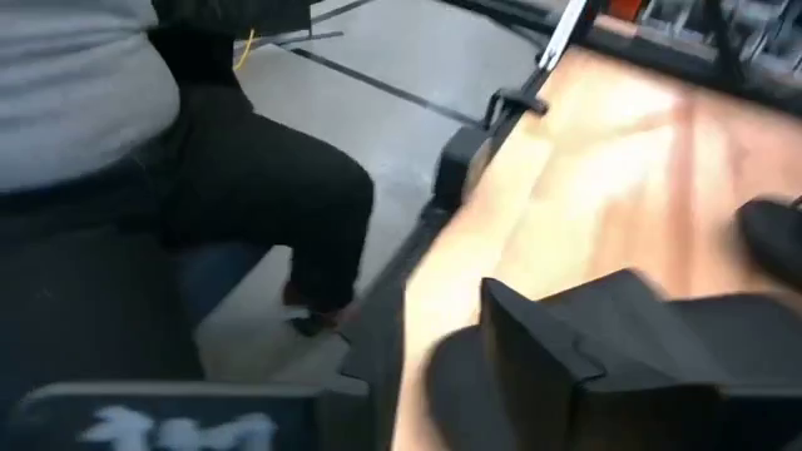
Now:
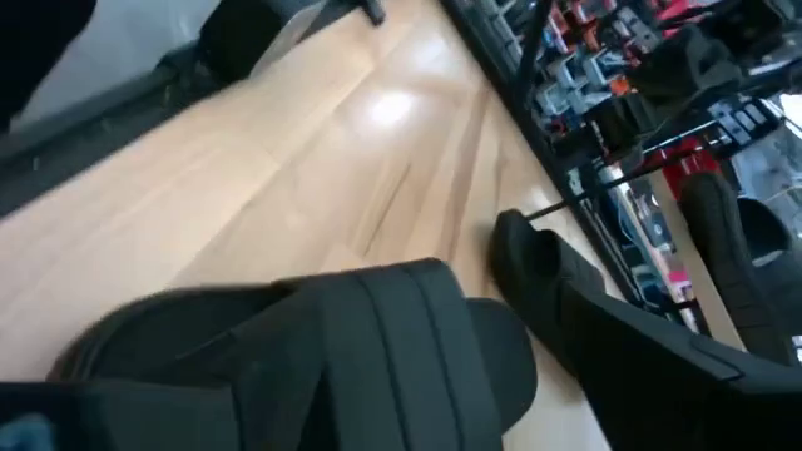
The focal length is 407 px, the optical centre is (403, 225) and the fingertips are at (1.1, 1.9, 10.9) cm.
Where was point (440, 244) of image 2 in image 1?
[668, 266]
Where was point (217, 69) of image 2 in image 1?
[446, 207]
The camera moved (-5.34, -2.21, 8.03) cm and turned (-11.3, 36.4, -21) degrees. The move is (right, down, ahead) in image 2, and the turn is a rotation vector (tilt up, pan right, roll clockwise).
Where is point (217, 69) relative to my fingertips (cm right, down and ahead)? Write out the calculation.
In image 1: (446, 207)
Lens distortion: small, but there's too little parallax to triangulate reliably
Estimated depth ≈ 18.7 cm
Right of the camera = (x - centre x) * depth / focal length = (217 - 403) * 18.7 / 407 = -8.5 cm
Down from the camera = (y - centre y) * depth / focal length = (69 - 225) * 18.7 / 407 = -7.2 cm
Offset = (right, down, depth) - fingertips = (-8.5, -7.2, 18.7) - (1.1, 1.9, 10.9) = (-9.6, -9.1, 7.8) cm
Would closing now pinch that exact spot? no
